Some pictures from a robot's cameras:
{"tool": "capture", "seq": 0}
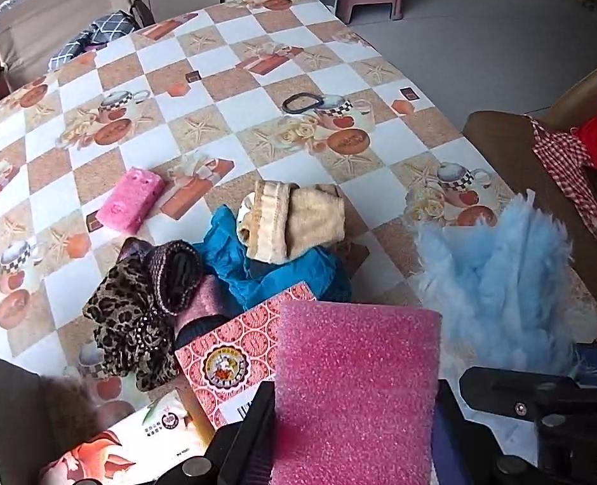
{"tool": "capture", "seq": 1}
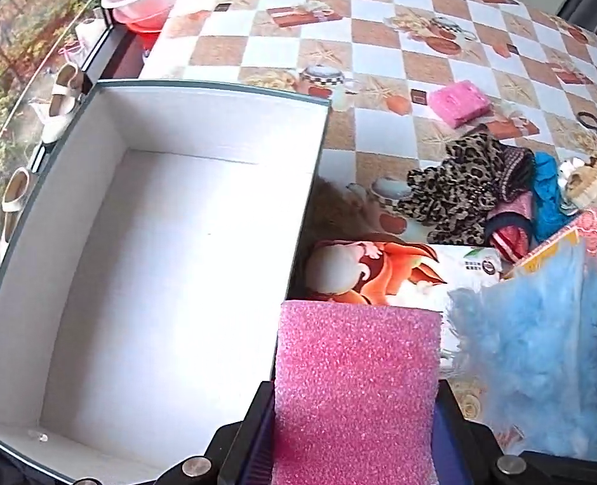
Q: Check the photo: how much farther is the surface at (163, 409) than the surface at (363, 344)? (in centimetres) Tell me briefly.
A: The surface at (163, 409) is farther by 16.7cm.
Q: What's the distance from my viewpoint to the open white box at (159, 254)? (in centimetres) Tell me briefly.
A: Looks like 32.4cm.
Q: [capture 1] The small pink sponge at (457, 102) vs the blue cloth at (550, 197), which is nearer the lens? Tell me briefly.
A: The blue cloth sits closer.
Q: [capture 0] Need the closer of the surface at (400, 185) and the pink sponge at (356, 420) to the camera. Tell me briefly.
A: The pink sponge at (356, 420) is nearer.
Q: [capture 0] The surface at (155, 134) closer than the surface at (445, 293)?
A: No.
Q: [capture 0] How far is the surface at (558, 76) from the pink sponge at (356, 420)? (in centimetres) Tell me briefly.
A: ~217.5cm
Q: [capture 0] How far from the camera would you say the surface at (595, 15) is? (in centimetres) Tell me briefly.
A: I'd estimate 225.6cm.
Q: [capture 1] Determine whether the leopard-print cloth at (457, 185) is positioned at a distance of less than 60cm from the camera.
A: Yes.
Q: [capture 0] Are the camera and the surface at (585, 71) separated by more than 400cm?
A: No.
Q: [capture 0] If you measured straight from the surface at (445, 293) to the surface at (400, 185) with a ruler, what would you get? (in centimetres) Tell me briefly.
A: The distance is about 28.6cm.
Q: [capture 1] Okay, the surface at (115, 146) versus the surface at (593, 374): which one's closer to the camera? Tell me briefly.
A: the surface at (593, 374)
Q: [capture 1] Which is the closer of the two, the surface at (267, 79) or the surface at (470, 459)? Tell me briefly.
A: the surface at (470, 459)
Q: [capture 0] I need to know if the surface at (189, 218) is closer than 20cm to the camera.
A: No.
